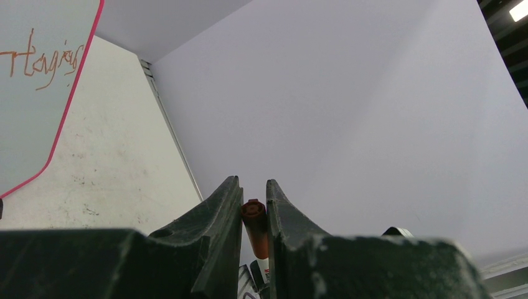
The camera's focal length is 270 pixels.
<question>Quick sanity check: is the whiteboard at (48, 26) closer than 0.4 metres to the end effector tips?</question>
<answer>Yes</answer>
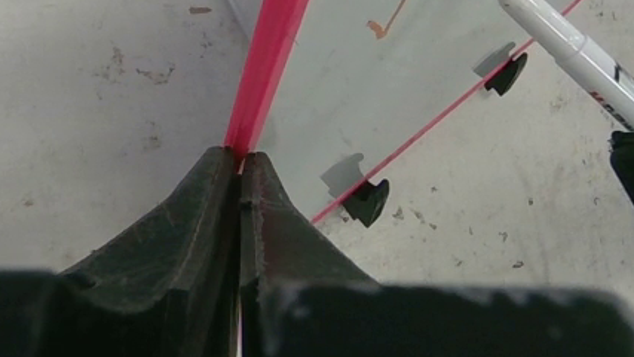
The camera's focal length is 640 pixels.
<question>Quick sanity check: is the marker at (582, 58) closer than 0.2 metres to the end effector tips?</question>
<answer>Yes</answer>
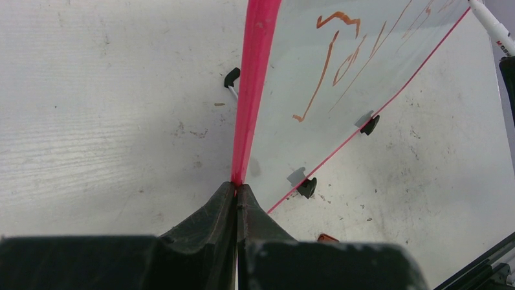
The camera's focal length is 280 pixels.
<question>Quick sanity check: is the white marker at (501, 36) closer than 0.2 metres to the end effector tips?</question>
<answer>No</answer>
